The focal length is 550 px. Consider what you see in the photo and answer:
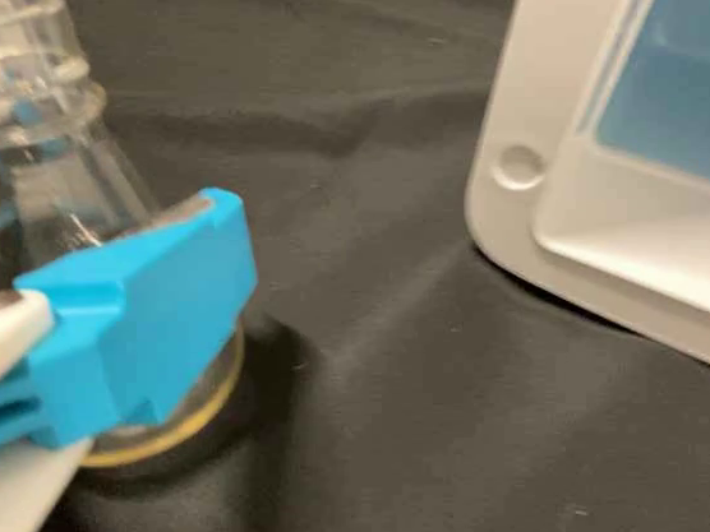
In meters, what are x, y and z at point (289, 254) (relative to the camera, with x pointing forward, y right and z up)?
(0.239, -0.028, 0.005)

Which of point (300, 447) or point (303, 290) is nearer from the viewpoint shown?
point (300, 447)

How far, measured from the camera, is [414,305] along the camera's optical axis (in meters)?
0.22

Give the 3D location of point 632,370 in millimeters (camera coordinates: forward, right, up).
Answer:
(214, 104, -40)

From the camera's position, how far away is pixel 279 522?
0.530ft

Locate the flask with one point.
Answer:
(49, 166)

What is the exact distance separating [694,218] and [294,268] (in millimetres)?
178

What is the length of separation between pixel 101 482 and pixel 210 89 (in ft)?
0.71

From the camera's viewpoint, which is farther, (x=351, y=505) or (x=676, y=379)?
(x=676, y=379)

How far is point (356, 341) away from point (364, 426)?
0.114 ft

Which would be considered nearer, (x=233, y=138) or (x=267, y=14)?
(x=233, y=138)

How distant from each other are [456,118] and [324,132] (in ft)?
0.24

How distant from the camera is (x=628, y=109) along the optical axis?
30.2 cm

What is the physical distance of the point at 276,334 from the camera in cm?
20.6

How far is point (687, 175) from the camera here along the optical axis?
27.2cm

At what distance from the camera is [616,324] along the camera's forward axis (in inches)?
9.23

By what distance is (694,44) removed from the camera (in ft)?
1.12

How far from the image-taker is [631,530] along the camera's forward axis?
17.2 cm
